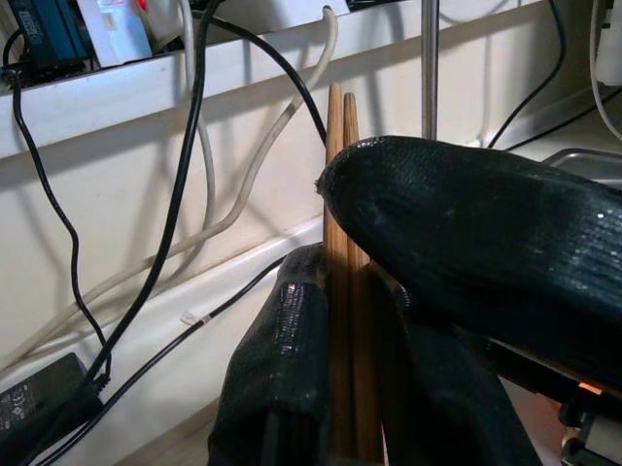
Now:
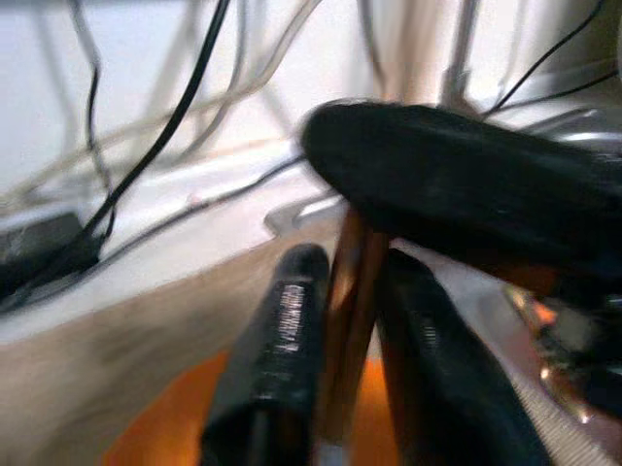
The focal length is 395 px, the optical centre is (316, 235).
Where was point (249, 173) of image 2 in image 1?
[237, 280]
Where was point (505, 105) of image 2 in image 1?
hidden
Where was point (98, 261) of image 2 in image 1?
[102, 408]
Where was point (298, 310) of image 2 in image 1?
on the gripper
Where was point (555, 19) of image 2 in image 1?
[523, 69]
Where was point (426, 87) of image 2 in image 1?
hidden
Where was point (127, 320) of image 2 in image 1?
out of view
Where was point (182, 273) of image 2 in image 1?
[179, 409]
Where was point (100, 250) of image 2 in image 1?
[101, 392]
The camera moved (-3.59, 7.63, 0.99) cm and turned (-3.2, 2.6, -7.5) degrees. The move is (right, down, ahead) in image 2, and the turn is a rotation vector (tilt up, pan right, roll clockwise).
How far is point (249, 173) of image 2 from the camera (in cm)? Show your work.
Match in image 1: (237, 280)
Lens distortion: small
With the camera's turn undone = (237, 280) rotated by (3.2, -2.6, 7.5) degrees = (215, 246)
Disparity in y = 246 − 173 = 73 px
Pixels from centre = 246 − 235 = 11 px
Depth = (focal length × move down − pixels from centre × move ahead) / disparity = (395 × 7.63 − 11 × 0.99) / 73 = (3013.85 − 10.89) / 73 = 3002.96 / 73 = 41.1 cm
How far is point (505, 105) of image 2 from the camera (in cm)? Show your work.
Match in image 1: hidden, so can't triangulate
Depth by eye ≈ 57.6 cm
